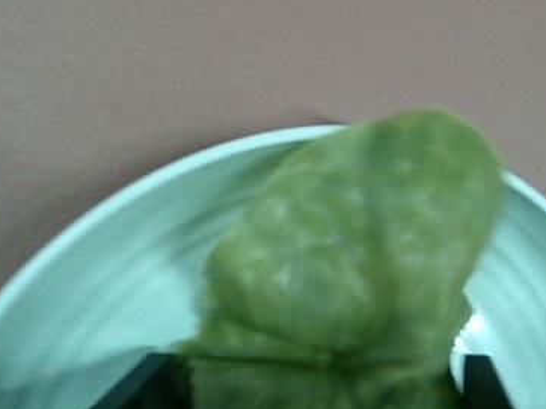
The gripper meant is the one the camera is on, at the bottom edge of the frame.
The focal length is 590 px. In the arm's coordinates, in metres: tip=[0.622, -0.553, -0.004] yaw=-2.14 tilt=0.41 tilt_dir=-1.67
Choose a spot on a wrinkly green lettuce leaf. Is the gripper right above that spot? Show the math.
Wrinkly green lettuce leaf: at (337, 307)
Spot straight below the gripper: (319, 390)
Offset right in the picture ≈ -0.006 m (measured in the arm's xy plane; from this camera angle, the point appears right of the landing spot)
Offset up in the picture ≈ 0.027 m
Picture right, in the arm's axes = (cos(yaw), sin(yaw)) = (cos(-2.14), sin(-2.14)) = (-0.539, -0.842)
Picture up, in the arm's axes = (-sin(yaw), cos(yaw)) = (0.842, -0.539)
Move = offset right × picture right + offset up × picture up = -0.006 × (-0.539, -0.842) + 0.027 × (0.842, -0.539) = (0.026, -0.010) m
Target = tip + move = (0.622, -0.553) + (0.026, -0.010) = (0.648, -0.563) m
Length of the move = √(0.026² + (-0.010)²) = 0.028 m
Lined up (within 0.02 m)? 0.028 ≥ 0.02, so no
